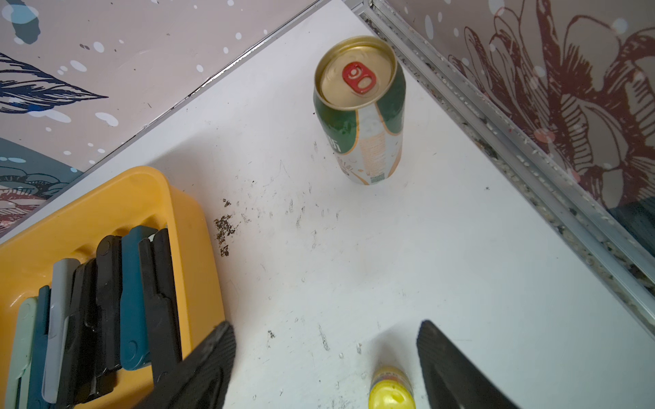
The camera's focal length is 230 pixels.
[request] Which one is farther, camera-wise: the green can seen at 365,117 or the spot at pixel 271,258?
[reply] The spot at pixel 271,258.
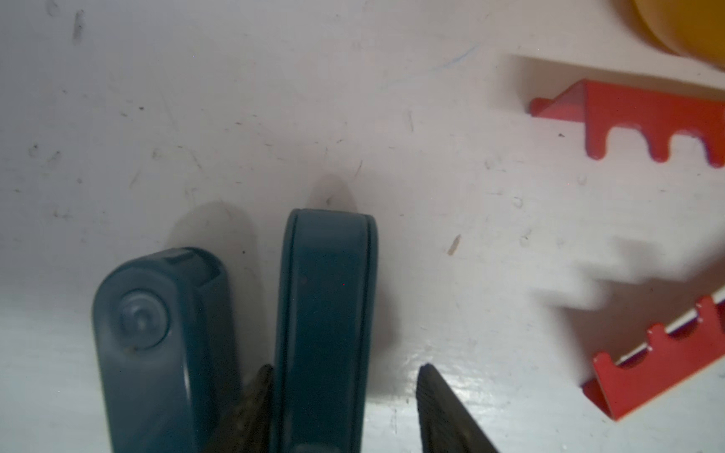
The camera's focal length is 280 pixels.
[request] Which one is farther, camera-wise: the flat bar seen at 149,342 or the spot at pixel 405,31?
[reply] The spot at pixel 405,31.
